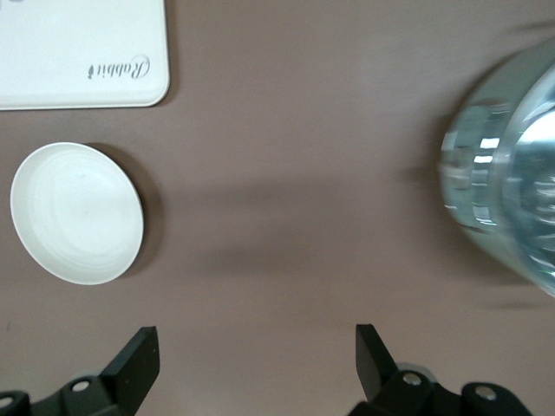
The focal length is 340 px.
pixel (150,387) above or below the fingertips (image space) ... below
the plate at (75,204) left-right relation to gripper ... left
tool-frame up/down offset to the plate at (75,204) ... up 3 centimeters
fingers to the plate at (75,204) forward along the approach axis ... 33 centimeters
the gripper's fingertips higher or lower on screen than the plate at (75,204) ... lower
